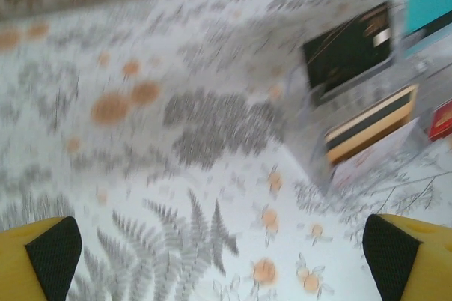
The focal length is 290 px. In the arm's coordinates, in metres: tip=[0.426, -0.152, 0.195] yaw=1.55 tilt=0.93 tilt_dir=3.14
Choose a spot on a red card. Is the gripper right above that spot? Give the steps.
Red card: pixel (441, 129)
Spot straight below the gripper: (224, 256)
Error right in the picture ≈ 0.203 m
Error up in the picture ≈ 0.103 m
Picture right, in the arm's axes = (cos(yaw), sin(yaw)) = (cos(1.55), sin(1.55)) = (0.021, 1.000)
Picture up, in the arm's axes = (-sin(yaw), cos(yaw)) = (-1.000, 0.021)
Move = error right · picture right + error up · picture up = 0.203 · (0.021, 1.000) + 0.103 · (-1.000, 0.021) = (-0.099, 0.205) m
New position = tip + move = (0.426, -0.152) + (-0.099, 0.205) = (0.327, 0.053) m
Distance to move = √((-0.099)² + 0.205²) = 0.228 m
Lined up (within 0.02 m)? 0.228 ≥ 0.02, so no
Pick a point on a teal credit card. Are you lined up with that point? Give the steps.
Teal credit card: pixel (427, 24)
Spot straight below the gripper: (224, 256)
Error right in the picture ≈ 0.169 m
Error up in the picture ≈ 0.165 m
Picture right, in the arm's axes = (cos(yaw), sin(yaw)) = (cos(1.55), sin(1.55)) = (0.021, 1.000)
Picture up, in the arm's axes = (-sin(yaw), cos(yaw)) = (-1.000, 0.021)
Move = error right · picture right + error up · picture up = 0.169 · (0.021, 1.000) + 0.165 · (-1.000, 0.021) = (-0.161, 0.172) m
New position = tip + move = (0.426, -0.152) + (-0.161, 0.172) = (0.265, 0.020) m
Distance to move = √((-0.161)² + 0.172²) = 0.236 m
Lined up (within 0.02 m)? 0.236 ≥ 0.02, so no
